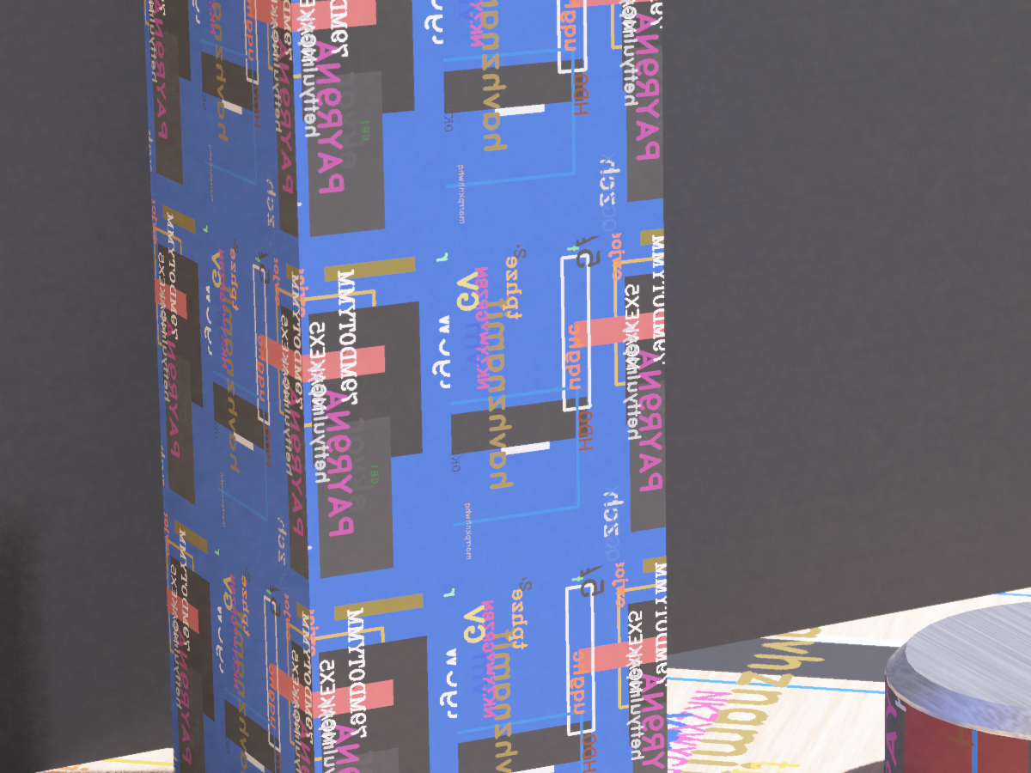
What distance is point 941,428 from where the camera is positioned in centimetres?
94.2

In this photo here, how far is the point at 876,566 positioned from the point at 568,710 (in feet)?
0.664

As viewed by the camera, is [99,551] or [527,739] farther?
[99,551]

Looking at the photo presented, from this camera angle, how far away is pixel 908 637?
3.043 ft

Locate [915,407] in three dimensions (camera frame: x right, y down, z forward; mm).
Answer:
(96, 5, 937)

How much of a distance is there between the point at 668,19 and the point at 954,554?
0.525 ft

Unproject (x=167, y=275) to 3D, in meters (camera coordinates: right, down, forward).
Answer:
(-0.069, -0.022, 0.776)

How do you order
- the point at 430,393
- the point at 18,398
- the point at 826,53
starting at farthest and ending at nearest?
the point at 826,53, the point at 18,398, the point at 430,393

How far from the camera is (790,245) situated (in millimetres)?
911

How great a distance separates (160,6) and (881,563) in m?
0.267

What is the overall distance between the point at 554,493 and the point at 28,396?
0.455 feet

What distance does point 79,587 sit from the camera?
33.08 inches

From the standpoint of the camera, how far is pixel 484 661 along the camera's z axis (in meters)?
0.745

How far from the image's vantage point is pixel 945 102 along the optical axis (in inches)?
36.36

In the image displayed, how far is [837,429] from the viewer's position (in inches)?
36.52

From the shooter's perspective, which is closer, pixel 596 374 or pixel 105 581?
pixel 596 374

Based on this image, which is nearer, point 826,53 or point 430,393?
point 430,393

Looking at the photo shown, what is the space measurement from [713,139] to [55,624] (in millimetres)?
189

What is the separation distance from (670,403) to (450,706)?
0.578ft

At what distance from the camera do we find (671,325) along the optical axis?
0.899 meters

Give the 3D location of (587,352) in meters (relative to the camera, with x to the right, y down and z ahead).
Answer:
(0.014, -0.006, 0.741)

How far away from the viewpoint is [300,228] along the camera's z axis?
70.9 cm

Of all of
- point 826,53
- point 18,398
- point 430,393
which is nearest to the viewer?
point 430,393
